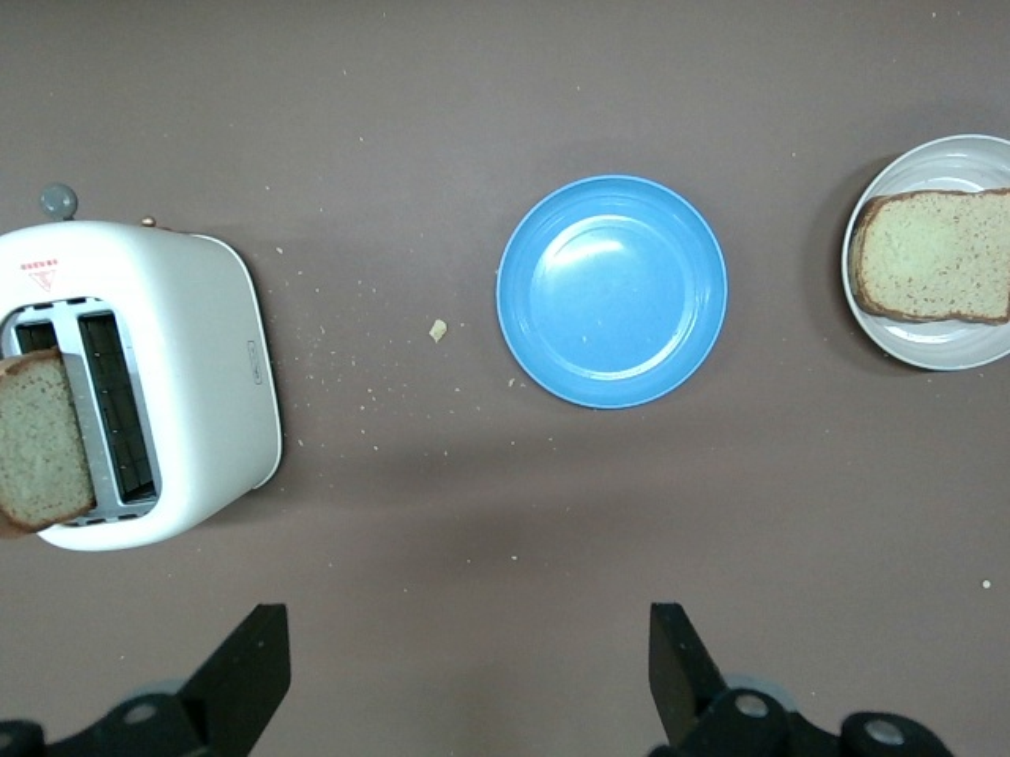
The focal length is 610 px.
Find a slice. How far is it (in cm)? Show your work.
Position in the image: (931, 251)
Endpoints: (929, 191), (929, 320)
Size in the image = 320 - 191 = 129 px
True size ≈ 11.0 cm
Depth = focal length · true size / size in the image = 610 · 11.0 / 129 = 52.0 cm
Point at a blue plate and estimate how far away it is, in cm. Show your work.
Position in the image: (611, 275)
Endpoints: (612, 175), (612, 407)
Size in the image = 407 - 175 = 232 px
True size ≈ 20.0 cm
Depth = focal length · true size / size in the image = 610 · 20.0 / 232 = 52.6 cm
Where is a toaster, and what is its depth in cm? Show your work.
Position in the image: (149, 311)
Endpoints: (108, 223), (170, 535)
Size in the image = √((170 - 108)² + (535 - 223)²) = 318 px
True size ≈ 21.1 cm
Depth = focal length · true size / size in the image = 610 · 21.1 / 318 = 40.5 cm
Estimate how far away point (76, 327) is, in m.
0.398
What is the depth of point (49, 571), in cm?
58.4
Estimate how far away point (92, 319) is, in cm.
40.5
